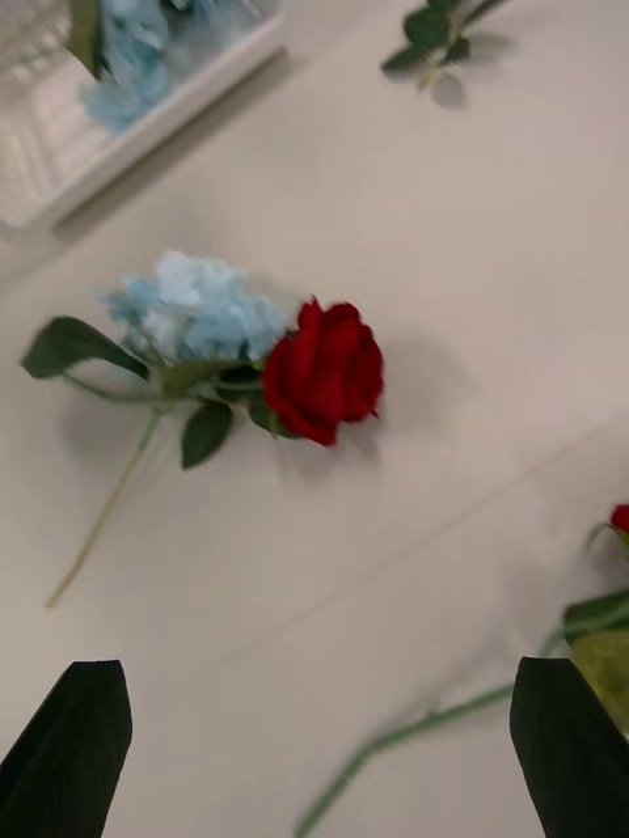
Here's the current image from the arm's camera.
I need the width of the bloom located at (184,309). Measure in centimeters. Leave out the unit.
6.7
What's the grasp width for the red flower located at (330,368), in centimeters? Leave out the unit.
7.8
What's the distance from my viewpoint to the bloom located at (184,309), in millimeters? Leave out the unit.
339
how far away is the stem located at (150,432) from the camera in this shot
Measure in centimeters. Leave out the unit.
41.2
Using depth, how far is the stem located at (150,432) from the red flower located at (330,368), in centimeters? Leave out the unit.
18.7
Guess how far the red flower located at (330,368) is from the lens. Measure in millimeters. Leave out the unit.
293
